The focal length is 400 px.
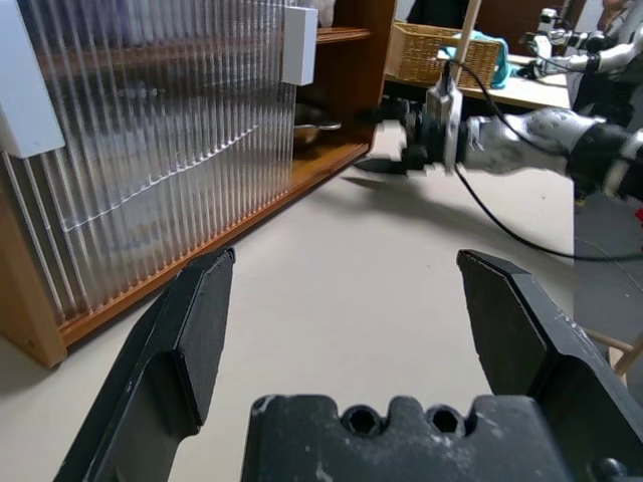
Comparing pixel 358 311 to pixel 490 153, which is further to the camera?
pixel 490 153

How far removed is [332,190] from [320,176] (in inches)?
0.88

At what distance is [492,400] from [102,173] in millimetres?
240

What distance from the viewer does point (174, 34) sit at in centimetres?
24.3

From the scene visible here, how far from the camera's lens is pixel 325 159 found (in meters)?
0.500

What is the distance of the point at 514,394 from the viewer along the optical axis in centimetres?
7.9

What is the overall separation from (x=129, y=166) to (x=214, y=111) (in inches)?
3.14

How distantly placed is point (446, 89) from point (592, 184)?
17.5 centimetres

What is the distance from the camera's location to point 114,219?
0.248 meters

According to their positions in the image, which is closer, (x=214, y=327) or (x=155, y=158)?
(x=214, y=327)

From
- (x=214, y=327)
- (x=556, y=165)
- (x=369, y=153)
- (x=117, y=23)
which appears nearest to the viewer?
(x=214, y=327)

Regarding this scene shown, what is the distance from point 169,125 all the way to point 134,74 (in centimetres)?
3.9

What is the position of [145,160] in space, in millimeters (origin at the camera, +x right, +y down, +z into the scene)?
(-114, -54, 254)

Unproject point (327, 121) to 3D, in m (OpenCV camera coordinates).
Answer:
(0.007, -0.176, 0.563)

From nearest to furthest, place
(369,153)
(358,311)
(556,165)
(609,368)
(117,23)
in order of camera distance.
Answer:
1. (609,368)
2. (117,23)
3. (358,311)
4. (556,165)
5. (369,153)

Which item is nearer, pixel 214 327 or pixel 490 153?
pixel 214 327

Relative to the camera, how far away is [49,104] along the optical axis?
170mm

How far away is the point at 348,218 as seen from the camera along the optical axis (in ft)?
1.353

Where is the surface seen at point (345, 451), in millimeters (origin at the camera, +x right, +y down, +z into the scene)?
(3, 30, 57)

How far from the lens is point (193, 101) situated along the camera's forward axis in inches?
10.73

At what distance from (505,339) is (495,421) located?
2.8 centimetres

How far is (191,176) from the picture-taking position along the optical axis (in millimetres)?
293

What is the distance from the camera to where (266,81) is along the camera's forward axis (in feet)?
1.096
